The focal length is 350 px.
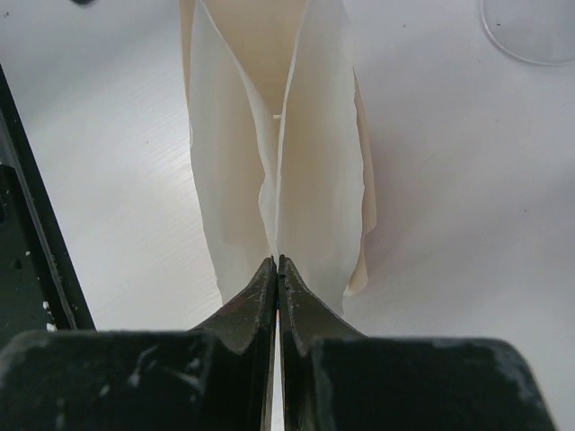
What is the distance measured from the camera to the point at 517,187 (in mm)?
218

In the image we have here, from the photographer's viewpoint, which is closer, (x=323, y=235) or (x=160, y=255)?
(x=323, y=235)

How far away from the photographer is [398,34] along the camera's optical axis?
24.6cm

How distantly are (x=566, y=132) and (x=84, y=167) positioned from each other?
1.122ft

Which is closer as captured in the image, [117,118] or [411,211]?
[411,211]

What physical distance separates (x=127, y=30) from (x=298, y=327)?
1.010ft

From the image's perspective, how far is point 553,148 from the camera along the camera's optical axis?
217 mm

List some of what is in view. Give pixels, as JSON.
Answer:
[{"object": "coffee filter", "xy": [323, 162]}]

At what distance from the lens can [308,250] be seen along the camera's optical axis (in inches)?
5.68

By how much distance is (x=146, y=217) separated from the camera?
0.859 ft

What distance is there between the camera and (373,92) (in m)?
0.243

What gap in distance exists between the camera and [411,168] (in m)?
0.231

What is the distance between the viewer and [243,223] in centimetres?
14.7

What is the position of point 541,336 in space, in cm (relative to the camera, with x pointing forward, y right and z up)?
(20.4, 14.9, -6.9)

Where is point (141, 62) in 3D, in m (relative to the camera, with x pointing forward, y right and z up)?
(0.282, -0.118, 0.126)

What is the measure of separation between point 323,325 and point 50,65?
341 mm

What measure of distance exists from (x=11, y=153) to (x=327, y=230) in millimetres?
302

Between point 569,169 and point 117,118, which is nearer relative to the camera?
point 569,169
